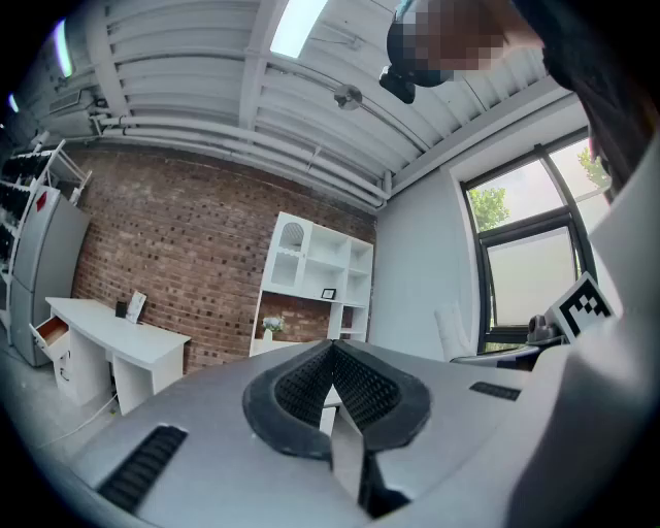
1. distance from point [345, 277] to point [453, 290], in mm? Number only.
938
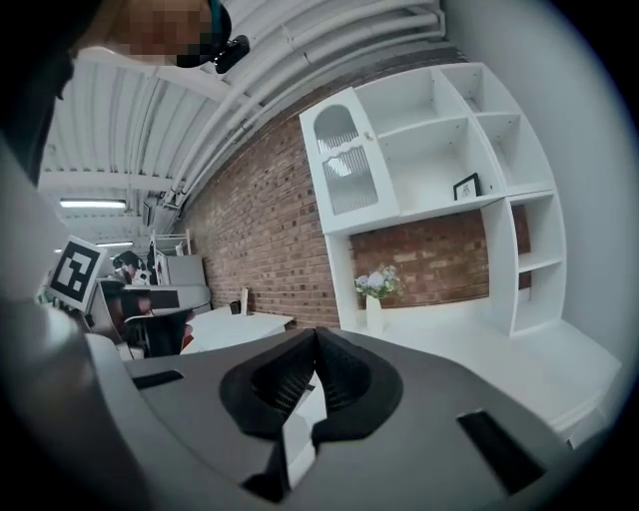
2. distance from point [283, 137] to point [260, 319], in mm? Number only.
1532
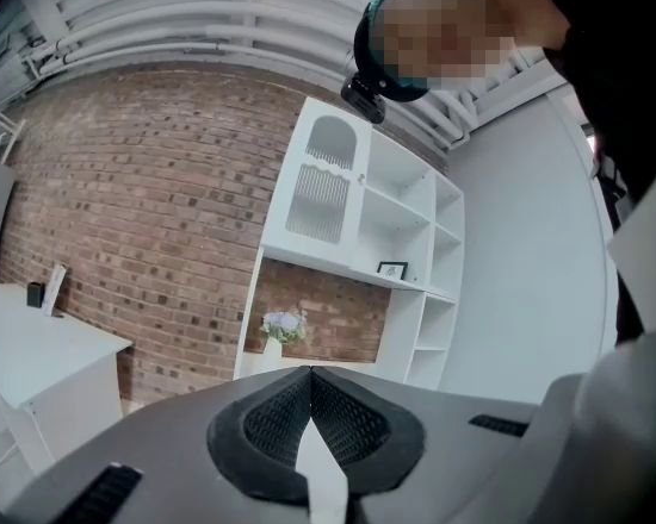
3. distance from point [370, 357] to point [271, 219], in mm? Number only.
929
